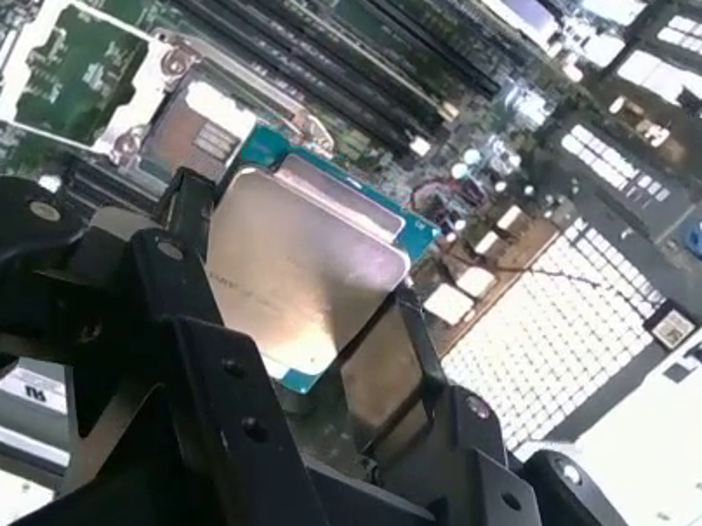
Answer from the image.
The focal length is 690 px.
In camera coordinates, the surface at x=25, y=275 has a depth of ninety-two millimetres.
Along the camera's viewing axis, the surface at x=569, y=422 is two hundred ninety-seven millimetres out.
The actual distance between the surface at x=581, y=294 and the surface at x=25, y=275 is close to two hundred seventy-eight millimetres.
The nearer to the camera, of the surface at x=11, y=471 and the surface at x=117, y=170, is the surface at x=11, y=471.
Looking through the camera, the surface at x=685, y=379 is about two hundred sixty-one millimetres away.
From the viewpoint of this photo, the surface at x=581, y=294 is three hundred twenty-six millimetres away.
